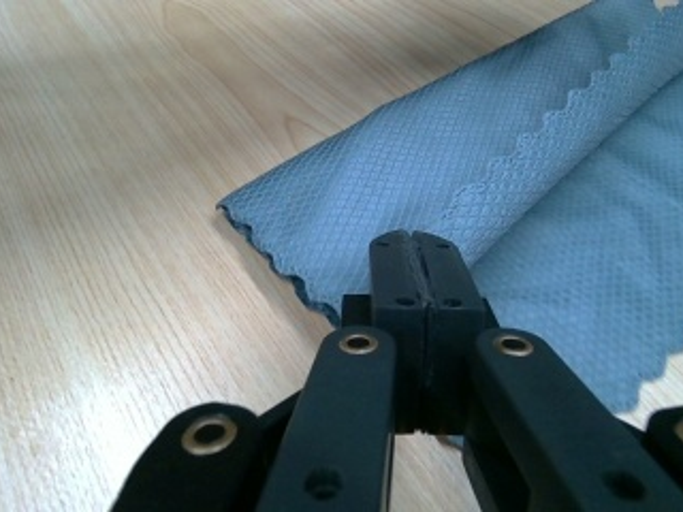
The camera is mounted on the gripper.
Question: I'm trying to tell which is farther from the camera, pixel [521, 291] or the cloth at [602, 201]. Tell me briefly.
Answer: Looks like the cloth at [602, 201].

Question: How far does the camera sit from pixel [176, 203]? A rough figure will do. Tell me briefly.
Answer: Estimated at 7 inches.

Question: For pixel [376, 380] and pixel [101, 65], which is farther from the camera? Answer in a sentence.
Answer: It's pixel [101, 65].

Question: is pixel [658, 489] behind pixel [54, 476] depth-wise
Yes or no?
Answer: no

